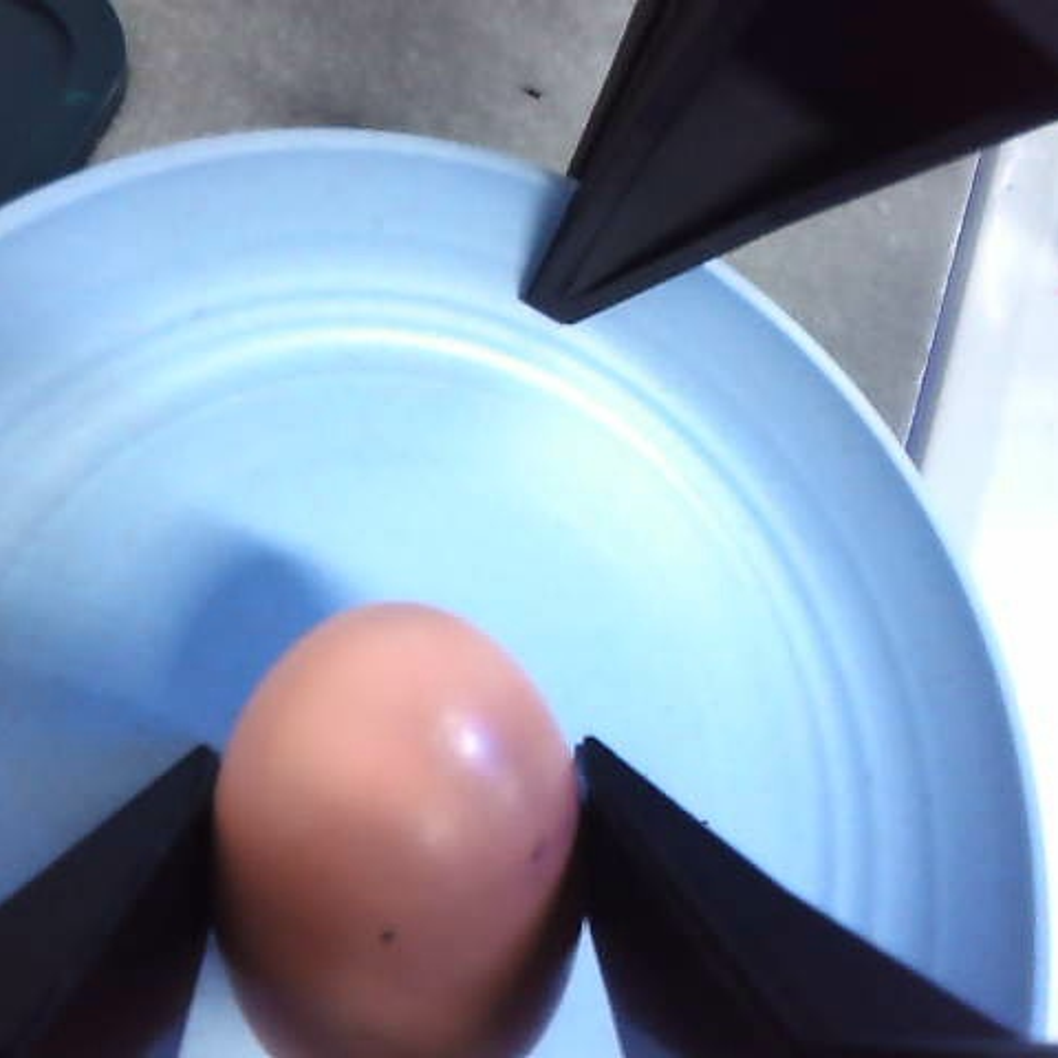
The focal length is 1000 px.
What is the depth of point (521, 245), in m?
0.177
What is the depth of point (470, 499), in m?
0.193
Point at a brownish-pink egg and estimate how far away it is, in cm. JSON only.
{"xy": [400, 792], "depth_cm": 10.2}
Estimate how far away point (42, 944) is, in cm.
8.0
